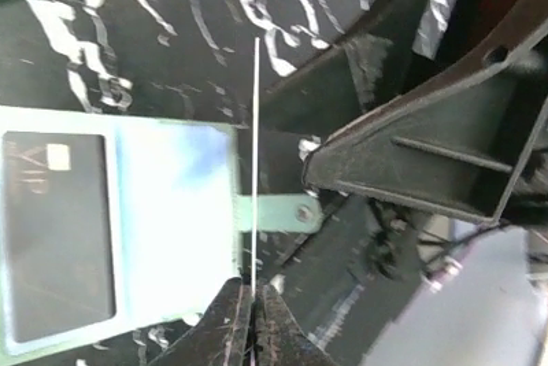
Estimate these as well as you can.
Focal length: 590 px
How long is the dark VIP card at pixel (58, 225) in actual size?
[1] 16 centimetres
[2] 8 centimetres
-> 2
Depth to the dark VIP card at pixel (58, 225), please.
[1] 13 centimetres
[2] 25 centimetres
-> 2
